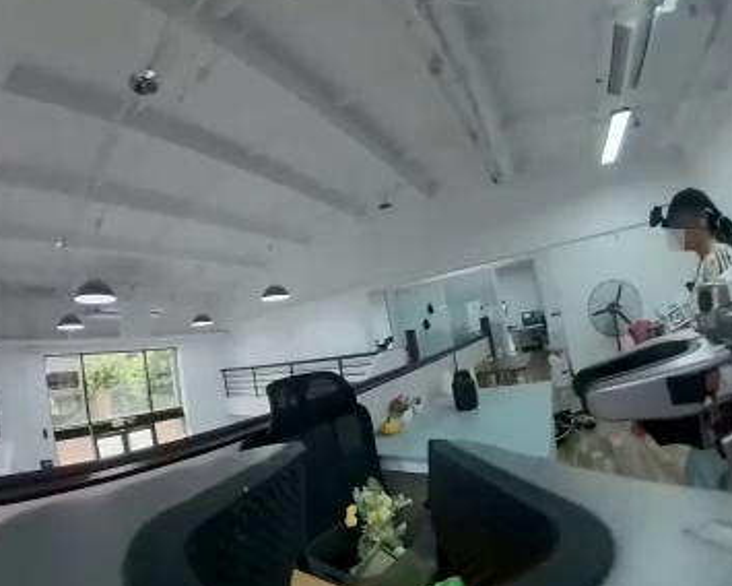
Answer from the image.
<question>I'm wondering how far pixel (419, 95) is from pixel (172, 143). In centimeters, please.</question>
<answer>Just about 276.2 centimeters.</answer>
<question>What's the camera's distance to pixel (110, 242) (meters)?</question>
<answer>I'd estimate 4.405 meters.</answer>
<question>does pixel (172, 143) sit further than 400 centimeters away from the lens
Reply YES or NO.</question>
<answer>NO.</answer>
